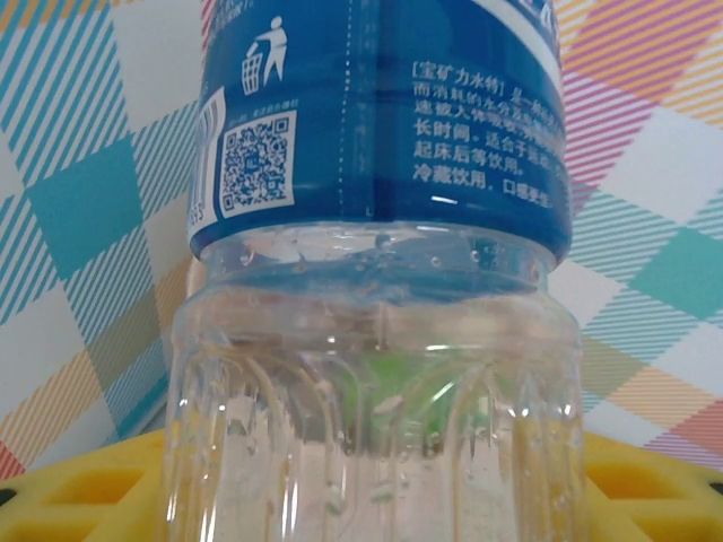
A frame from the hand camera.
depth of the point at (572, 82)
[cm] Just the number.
38.4

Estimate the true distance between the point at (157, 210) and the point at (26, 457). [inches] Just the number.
9.6

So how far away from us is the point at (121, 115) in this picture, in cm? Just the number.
31.2

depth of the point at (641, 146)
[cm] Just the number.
39.2

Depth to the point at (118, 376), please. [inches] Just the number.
18.5

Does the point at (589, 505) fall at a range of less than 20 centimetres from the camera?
yes

